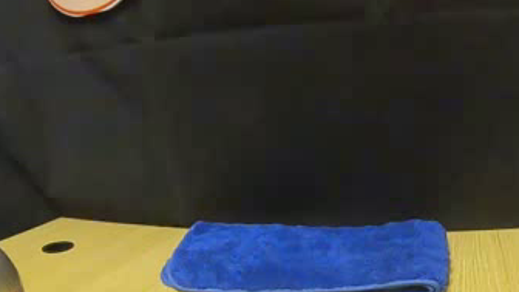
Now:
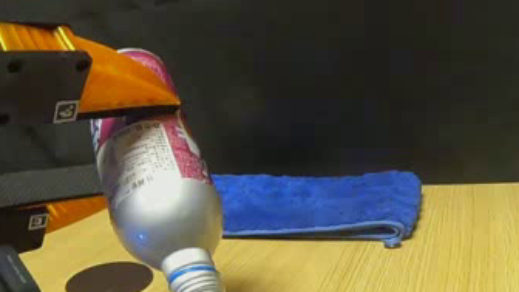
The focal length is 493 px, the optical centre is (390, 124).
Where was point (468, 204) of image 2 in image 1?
[501, 257]
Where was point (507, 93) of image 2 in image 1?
out of view
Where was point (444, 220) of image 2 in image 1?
[477, 275]
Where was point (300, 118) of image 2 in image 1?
[316, 163]
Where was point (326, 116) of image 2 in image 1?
[345, 161]
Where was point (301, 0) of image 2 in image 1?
[318, 37]
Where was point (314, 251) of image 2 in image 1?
out of view
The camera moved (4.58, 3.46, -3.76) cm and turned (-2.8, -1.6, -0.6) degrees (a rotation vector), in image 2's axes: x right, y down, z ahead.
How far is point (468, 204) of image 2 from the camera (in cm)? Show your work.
Same point in image 1: (501, 257)
Lens distortion: too large to triangulate
Depth: about 59.2 cm
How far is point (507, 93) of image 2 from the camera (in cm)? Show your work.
Same point in image 1: out of view, so can't triangulate
Depth: about 59.5 cm
